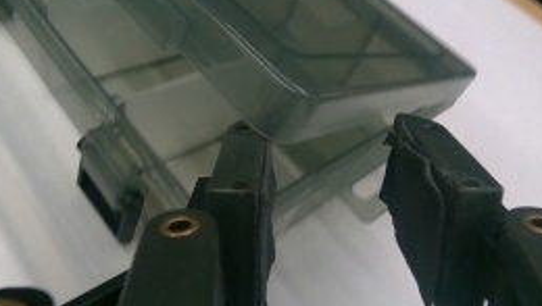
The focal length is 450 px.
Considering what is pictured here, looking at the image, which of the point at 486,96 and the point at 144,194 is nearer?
the point at 144,194

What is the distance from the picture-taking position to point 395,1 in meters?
0.305

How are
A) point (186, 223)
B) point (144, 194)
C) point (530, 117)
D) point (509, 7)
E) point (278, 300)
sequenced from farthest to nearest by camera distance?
point (509, 7) → point (530, 117) → point (278, 300) → point (144, 194) → point (186, 223)

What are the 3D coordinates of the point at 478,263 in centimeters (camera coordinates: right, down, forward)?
(3.2, 1.7, 7.0)

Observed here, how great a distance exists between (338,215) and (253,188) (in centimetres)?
11.4

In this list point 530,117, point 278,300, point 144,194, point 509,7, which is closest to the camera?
point 144,194

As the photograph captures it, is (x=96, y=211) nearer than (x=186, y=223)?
No

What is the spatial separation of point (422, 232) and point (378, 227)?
0.353ft

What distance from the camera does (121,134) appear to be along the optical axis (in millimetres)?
124

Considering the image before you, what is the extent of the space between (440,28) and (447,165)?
258 mm

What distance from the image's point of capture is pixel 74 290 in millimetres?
137

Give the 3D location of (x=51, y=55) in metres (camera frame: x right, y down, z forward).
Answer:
(-0.069, -0.031, 0.143)

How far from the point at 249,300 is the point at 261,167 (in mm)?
21

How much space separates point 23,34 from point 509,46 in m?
0.300

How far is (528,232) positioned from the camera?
62 mm

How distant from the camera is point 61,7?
5.88 inches

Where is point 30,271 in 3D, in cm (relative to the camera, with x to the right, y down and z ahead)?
(-7.0, 3.4, 13.7)

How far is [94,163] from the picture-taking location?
132 millimetres

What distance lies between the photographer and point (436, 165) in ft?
0.242

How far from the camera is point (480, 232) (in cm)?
6.8

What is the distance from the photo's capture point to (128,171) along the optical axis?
0.404 ft

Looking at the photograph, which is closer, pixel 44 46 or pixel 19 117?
pixel 44 46

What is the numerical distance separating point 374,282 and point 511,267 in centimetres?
11.0
